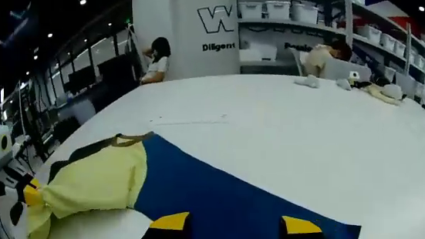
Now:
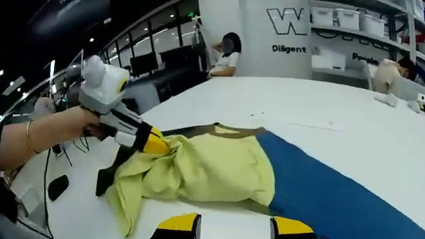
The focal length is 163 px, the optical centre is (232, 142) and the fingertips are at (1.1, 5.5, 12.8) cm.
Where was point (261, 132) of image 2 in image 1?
[148, 137]
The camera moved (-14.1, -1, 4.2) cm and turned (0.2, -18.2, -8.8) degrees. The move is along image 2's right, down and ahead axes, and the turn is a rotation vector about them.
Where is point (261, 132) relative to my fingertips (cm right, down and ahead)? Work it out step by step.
In image 1: (148, 137)
Lens distortion: too large to triangulate
Depth ≈ 36.6 cm
Right of the camera = (x - centre x) × depth / focal length = (261 - 232) × 36.6 / 163 = 6.5 cm
Down from the camera = (y - centre y) × depth / focal length = (132 - 142) × 36.6 / 163 = -2.2 cm
From the fingertips = (right, down, depth) - fingertips = (6.5, -2.2, 36.6) - (1.1, 5.5, 12.8) = (5.4, -7.7, 23.8) cm
Between the fingers? no
